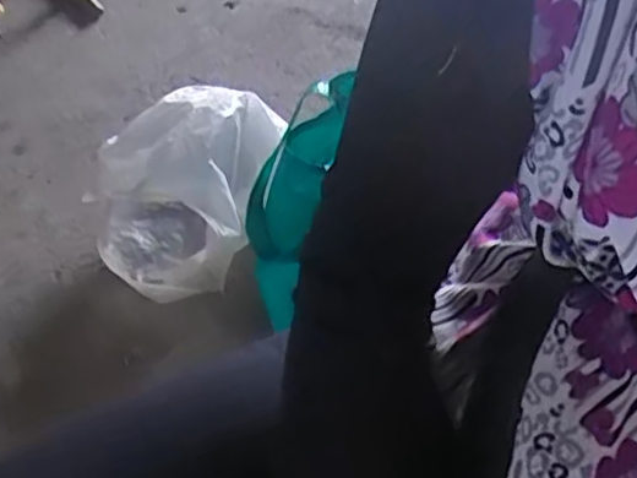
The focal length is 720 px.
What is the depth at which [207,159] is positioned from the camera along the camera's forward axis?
0.918 metres

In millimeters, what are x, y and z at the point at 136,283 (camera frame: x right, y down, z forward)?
(-234, 57, 914)

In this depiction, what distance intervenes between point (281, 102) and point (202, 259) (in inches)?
18.96

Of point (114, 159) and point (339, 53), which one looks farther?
point (339, 53)

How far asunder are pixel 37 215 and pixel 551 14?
0.968 metres

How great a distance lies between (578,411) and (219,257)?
0.668 m

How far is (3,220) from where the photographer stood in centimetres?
104.0

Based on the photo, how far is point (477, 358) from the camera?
337mm

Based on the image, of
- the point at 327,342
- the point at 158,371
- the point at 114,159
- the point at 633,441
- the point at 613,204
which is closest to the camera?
the point at 613,204

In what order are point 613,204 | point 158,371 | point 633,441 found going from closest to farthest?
1. point 613,204
2. point 633,441
3. point 158,371

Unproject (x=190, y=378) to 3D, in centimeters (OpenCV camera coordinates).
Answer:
(-6.8, 7.4, 38.0)

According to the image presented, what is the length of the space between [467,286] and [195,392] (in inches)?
5.81

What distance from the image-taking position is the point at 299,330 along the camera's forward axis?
0.334 m

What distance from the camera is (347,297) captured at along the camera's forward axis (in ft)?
1.123

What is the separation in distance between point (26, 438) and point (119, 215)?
333 millimetres

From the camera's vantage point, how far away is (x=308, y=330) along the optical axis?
0.335 m

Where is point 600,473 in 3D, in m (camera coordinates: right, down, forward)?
(0.105, 0.088, 0.275)

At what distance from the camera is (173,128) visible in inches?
36.92

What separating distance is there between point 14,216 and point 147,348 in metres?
0.343

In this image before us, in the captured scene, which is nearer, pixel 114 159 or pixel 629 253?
pixel 629 253

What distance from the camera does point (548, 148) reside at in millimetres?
252

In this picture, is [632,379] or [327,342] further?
[327,342]

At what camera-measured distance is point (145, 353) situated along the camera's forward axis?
2.843 ft
